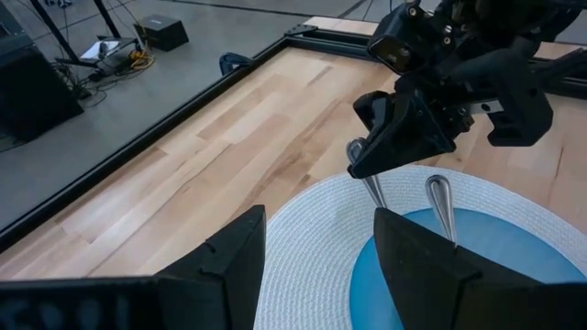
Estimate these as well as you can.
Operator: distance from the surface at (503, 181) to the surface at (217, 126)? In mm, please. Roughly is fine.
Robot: 429 mm.
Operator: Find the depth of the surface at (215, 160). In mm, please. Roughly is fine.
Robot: 453 mm.
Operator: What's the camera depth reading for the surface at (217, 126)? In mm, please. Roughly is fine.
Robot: 517 mm.
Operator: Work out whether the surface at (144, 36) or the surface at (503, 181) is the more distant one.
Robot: The surface at (144, 36).
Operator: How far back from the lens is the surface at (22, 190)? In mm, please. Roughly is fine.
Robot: 1793 mm.
